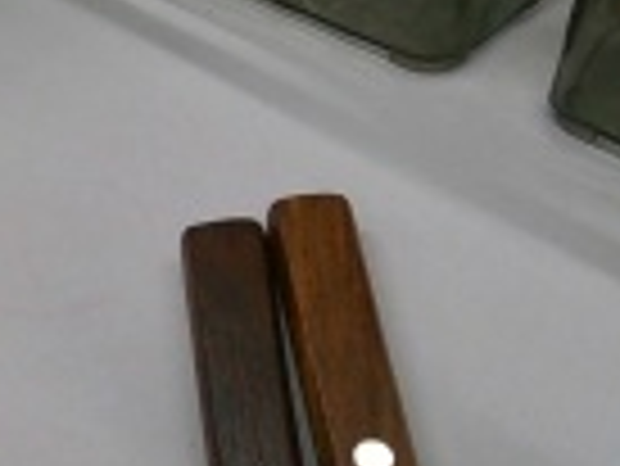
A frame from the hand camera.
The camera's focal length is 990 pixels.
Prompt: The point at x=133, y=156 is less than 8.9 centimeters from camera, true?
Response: no

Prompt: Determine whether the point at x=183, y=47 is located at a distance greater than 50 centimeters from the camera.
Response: no

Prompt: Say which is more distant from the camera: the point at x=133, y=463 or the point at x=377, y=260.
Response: point at x=377, y=260

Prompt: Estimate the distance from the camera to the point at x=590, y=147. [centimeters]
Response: 21.9

